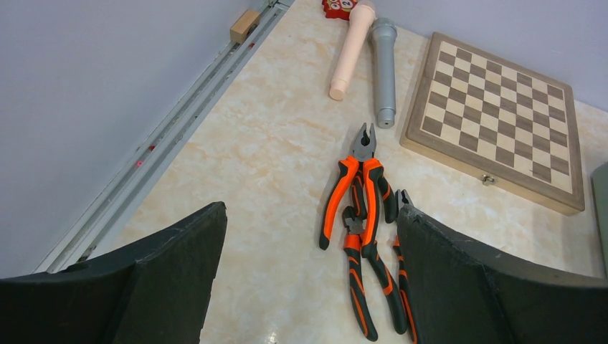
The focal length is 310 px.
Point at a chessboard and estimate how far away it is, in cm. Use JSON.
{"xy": [490, 122], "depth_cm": 51.3}
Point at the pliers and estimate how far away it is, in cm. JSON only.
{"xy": [360, 164], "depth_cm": 42.6}
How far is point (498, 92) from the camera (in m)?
0.551
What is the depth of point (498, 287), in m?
0.069
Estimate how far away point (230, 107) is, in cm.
46.8
